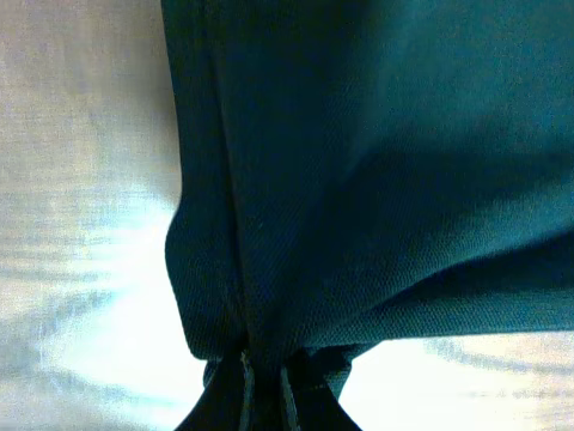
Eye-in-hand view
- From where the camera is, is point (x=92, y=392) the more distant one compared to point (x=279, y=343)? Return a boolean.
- true
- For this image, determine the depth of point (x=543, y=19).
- about 18.7 centimeters
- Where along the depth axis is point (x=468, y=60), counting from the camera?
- about 18.8 centimeters
